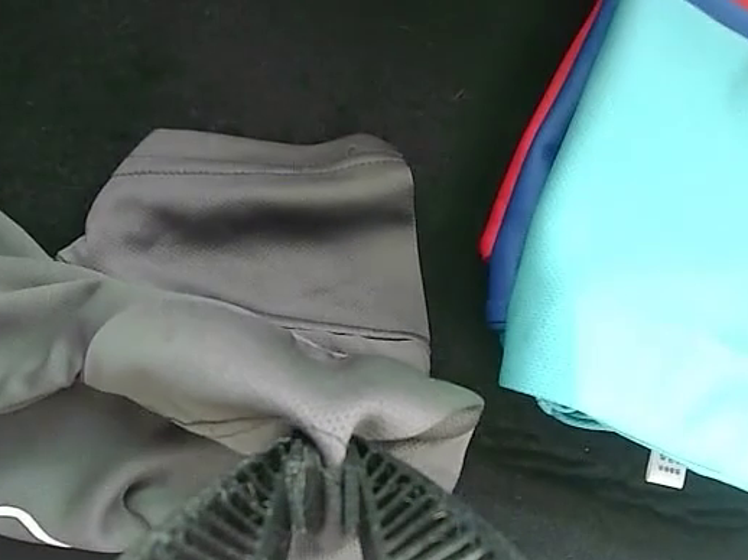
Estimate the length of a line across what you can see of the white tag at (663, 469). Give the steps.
Actual span ~ 1.4 cm
Opposite edges: (647, 465), (685, 475)
Apparent span = sqrt((685 - 647)**2 + (475 - 465)**2) = 39 px
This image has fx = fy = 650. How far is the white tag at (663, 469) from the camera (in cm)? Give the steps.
Distance = focal length * actual span / apparent span = 650 * 1.4 / 39 = 23.3 cm
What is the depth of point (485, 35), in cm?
25.6
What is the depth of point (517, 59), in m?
0.256
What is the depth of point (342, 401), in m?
0.136
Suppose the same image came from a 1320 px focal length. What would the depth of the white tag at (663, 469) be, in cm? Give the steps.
Distance = focal length * actual span / apparent span = 1320 * 1.4 / 39 = 47.4 cm
